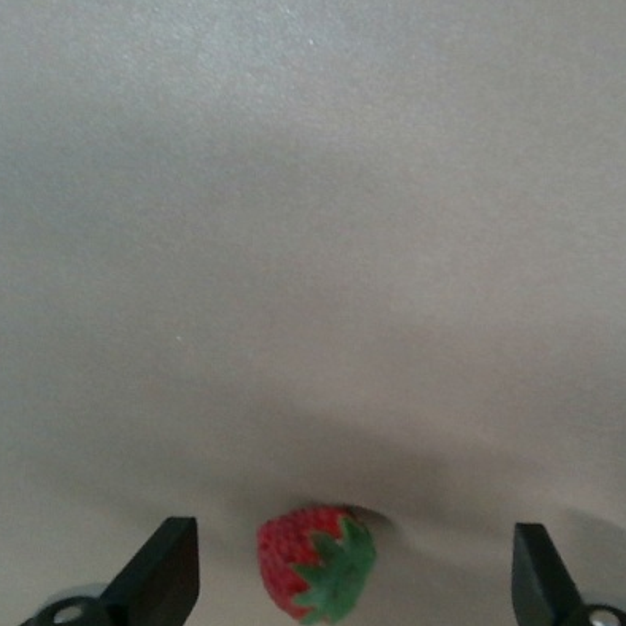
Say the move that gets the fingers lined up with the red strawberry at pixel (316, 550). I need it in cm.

1.0 cm to the left; 0.5 cm up

